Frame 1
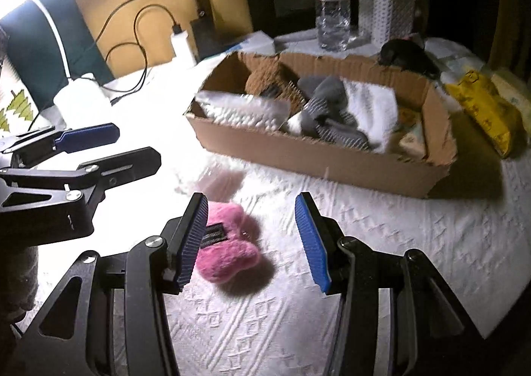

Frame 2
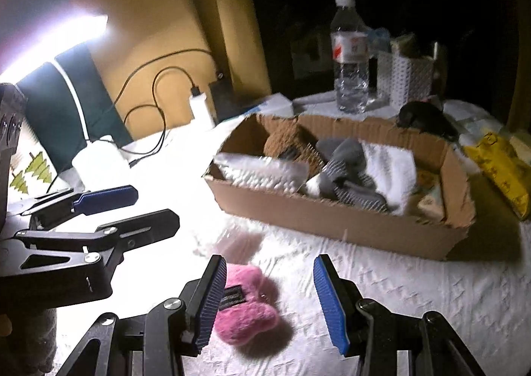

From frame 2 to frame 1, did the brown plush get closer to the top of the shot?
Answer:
yes
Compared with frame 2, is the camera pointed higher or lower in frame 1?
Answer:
lower
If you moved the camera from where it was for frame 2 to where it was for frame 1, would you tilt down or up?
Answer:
down
